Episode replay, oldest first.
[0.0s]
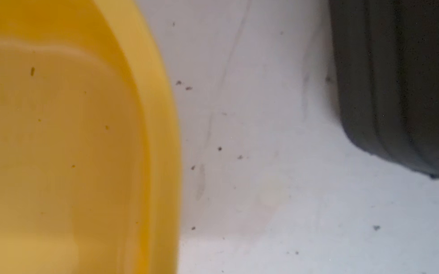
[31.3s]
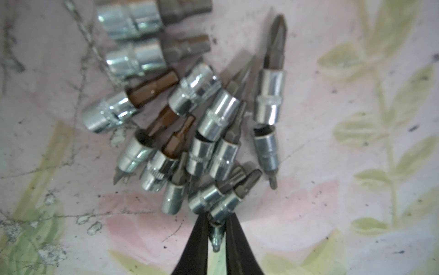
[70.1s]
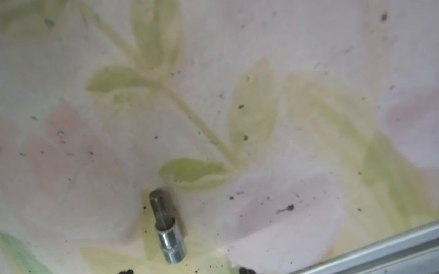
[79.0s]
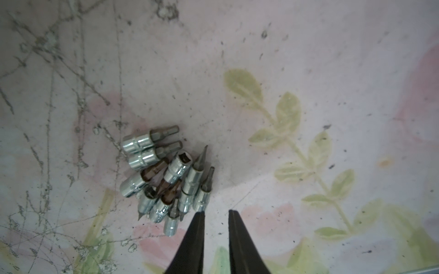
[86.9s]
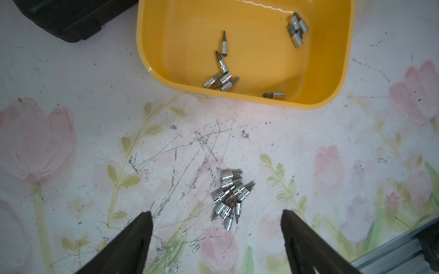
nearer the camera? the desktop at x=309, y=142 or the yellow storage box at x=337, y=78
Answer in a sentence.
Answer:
For the desktop at x=309, y=142 versus the yellow storage box at x=337, y=78, closer to the camera is the yellow storage box.
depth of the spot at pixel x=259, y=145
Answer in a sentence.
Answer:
The camera's distance to the spot at pixel x=259, y=145 comes out to 246 millimeters.
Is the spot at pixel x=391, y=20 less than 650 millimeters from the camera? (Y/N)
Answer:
Y.
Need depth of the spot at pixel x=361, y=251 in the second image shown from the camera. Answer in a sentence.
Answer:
Looking through the camera, the spot at pixel x=361, y=251 in the second image shown is about 111 millimeters away.
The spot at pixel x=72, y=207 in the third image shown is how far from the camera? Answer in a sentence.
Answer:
Along the camera's viewing axis, the spot at pixel x=72, y=207 in the third image shown is 88 millimeters out.
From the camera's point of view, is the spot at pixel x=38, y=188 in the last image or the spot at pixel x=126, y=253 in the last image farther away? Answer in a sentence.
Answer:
Between the spot at pixel x=126, y=253 in the last image and the spot at pixel x=38, y=188 in the last image, the one lying at greater depth is the spot at pixel x=38, y=188 in the last image.
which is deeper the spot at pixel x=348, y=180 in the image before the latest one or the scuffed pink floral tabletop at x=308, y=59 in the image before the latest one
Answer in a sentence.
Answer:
Comparing the spot at pixel x=348, y=180 in the image before the latest one with the scuffed pink floral tabletop at x=308, y=59 in the image before the latest one, the object at greater depth is the spot at pixel x=348, y=180 in the image before the latest one.
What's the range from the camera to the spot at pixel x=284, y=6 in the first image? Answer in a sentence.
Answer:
The spot at pixel x=284, y=6 in the first image is at a depth of 120 millimeters.
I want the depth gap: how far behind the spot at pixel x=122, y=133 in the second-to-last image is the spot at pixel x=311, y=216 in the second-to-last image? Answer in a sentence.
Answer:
The distance from the camera to the spot at pixel x=311, y=216 in the second-to-last image minus the distance to the spot at pixel x=122, y=133 in the second-to-last image comes out to 23 millimeters.
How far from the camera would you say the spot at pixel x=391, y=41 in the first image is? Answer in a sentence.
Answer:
The camera is separated from the spot at pixel x=391, y=41 in the first image by 84 millimeters.
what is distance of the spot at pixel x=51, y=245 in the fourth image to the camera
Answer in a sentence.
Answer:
From the lens, the spot at pixel x=51, y=245 in the fourth image is about 151 millimeters away.
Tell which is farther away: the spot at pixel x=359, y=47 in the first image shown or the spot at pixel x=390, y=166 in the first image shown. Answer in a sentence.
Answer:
Checking the spot at pixel x=359, y=47 in the first image shown against the spot at pixel x=390, y=166 in the first image shown, the farther from the camera turns out to be the spot at pixel x=390, y=166 in the first image shown.
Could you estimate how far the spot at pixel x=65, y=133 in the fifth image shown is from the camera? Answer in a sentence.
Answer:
The spot at pixel x=65, y=133 in the fifth image shown sits 216 millimeters from the camera.
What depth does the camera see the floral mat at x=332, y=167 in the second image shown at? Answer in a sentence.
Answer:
The distance between the lens and the floral mat at x=332, y=167 in the second image shown is 80 millimeters.
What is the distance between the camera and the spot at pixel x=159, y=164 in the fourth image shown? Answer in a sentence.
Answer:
Judging by eye, the spot at pixel x=159, y=164 in the fourth image shown is 99 millimeters from the camera.
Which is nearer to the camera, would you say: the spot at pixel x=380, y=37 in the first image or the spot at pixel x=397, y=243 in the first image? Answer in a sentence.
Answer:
When the spot at pixel x=380, y=37 in the first image and the spot at pixel x=397, y=243 in the first image are compared by distance to the camera, the closer is the spot at pixel x=380, y=37 in the first image.
